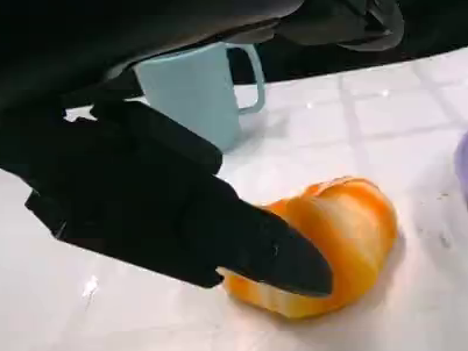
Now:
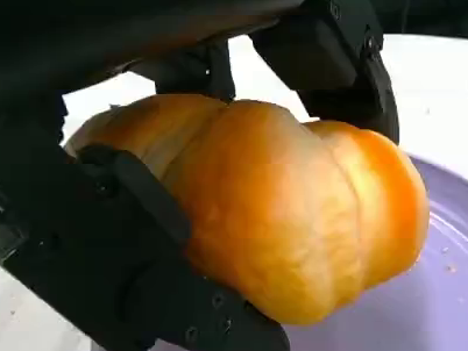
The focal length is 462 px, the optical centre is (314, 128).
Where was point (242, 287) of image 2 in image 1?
moved
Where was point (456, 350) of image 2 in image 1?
out of view
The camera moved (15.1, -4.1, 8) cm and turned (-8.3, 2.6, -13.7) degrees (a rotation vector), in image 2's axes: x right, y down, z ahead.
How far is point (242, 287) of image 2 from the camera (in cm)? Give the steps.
Match in image 1: it moved, so can't triangulate
Depth ≈ 9.8 cm
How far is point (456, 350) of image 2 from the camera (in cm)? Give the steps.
Match in image 1: out of view, so can't triangulate
Depth ≈ 19.2 cm
